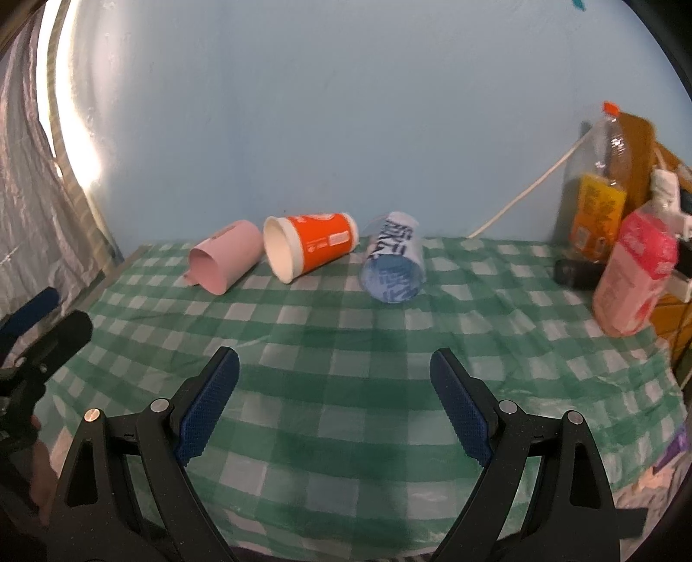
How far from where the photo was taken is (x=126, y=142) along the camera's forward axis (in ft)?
1.267

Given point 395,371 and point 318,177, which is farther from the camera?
point 318,177

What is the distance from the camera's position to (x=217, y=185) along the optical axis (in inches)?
16.87

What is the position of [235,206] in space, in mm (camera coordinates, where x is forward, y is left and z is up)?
(450, 184, 136)

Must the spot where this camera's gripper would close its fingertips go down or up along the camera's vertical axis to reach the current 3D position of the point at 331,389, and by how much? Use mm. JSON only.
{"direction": "down", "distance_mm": 58}

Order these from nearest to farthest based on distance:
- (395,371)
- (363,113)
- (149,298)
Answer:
(395,371) < (363,113) < (149,298)

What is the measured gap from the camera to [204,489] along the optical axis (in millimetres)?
143

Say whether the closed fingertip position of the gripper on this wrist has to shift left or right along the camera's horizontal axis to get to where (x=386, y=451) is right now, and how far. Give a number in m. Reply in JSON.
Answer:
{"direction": "right", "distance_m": 0.036}

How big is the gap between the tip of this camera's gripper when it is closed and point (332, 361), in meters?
0.122

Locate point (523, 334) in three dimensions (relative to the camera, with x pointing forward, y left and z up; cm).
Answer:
(23.0, -19.9, -5.7)

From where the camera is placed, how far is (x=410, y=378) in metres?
0.219

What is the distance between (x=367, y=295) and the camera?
12.43 inches

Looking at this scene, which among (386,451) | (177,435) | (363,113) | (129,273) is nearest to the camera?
(177,435)

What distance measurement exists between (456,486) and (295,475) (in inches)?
4.66

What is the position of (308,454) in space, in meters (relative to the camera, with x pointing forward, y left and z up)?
(0.173, 0.022, -0.132)

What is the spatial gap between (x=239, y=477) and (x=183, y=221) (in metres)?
0.498

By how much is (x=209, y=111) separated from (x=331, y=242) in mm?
310

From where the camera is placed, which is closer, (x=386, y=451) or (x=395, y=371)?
(x=386, y=451)

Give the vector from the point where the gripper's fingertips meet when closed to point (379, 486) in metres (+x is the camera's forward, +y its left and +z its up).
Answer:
(0.017, -0.030, -0.108)

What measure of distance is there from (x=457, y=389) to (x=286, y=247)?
1.043ft

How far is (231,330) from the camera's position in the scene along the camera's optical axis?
0.289 meters

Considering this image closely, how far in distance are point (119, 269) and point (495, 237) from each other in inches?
29.93

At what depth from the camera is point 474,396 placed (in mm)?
76

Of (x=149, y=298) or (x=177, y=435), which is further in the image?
(x=149, y=298)

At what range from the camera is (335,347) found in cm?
25.9

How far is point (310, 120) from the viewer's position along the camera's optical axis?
34.0 cm

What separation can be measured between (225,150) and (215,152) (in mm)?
21
